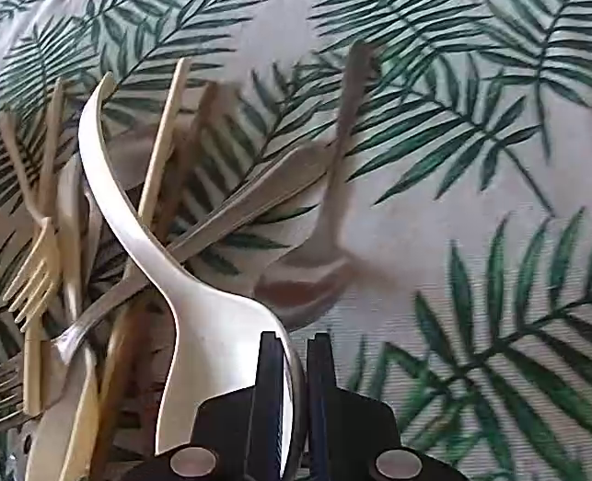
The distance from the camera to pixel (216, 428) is 9.3 centimetres.
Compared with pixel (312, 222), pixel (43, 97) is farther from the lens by 8.8 centimetres.
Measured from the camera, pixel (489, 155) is 19.5 centimetres away.
